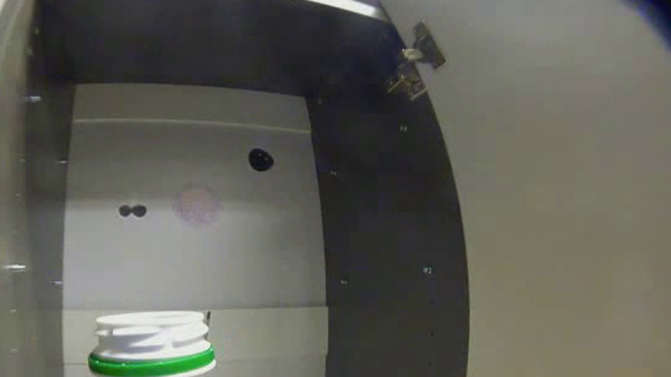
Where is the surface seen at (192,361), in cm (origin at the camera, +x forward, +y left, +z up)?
(9.2, 3.7, -5.4)

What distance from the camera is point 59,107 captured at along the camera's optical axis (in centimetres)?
36.6

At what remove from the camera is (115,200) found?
1.444ft

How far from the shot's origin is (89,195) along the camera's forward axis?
424mm

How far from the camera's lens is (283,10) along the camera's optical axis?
1.302ft

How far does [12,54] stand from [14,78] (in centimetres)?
2.2

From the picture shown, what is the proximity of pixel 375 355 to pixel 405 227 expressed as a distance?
166mm

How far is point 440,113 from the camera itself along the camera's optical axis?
377mm

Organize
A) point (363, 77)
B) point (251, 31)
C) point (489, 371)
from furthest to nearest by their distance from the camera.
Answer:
point (363, 77)
point (251, 31)
point (489, 371)

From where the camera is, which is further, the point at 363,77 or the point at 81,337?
the point at 363,77

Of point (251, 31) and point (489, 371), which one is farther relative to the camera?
point (251, 31)

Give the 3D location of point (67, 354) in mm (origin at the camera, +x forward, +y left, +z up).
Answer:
(330, 298, -213)

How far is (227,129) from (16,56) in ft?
1.208

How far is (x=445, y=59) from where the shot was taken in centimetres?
36.4

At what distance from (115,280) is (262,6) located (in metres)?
0.405

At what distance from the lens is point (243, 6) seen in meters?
0.381

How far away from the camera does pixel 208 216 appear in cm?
49.7

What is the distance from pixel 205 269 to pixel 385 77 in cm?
35.5

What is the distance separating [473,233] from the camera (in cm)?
32.8

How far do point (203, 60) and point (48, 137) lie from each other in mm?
251

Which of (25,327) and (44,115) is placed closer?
(25,327)

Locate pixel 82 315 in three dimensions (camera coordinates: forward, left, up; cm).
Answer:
(35.8, 28.7, -16.2)

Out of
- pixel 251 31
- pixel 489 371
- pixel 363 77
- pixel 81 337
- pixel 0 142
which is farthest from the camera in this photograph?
pixel 363 77
